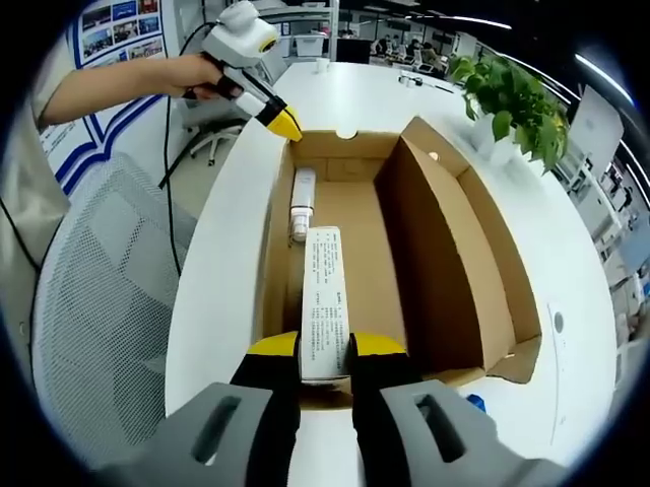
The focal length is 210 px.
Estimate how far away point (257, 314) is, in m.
0.211
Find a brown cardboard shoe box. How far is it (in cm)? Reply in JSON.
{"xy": [437, 279], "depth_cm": 18.1}
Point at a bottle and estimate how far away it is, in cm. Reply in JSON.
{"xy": [306, 177], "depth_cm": 28.6}
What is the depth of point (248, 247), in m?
0.258
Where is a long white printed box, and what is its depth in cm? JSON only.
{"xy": [326, 327], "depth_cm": 11.3}
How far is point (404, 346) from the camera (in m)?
0.191
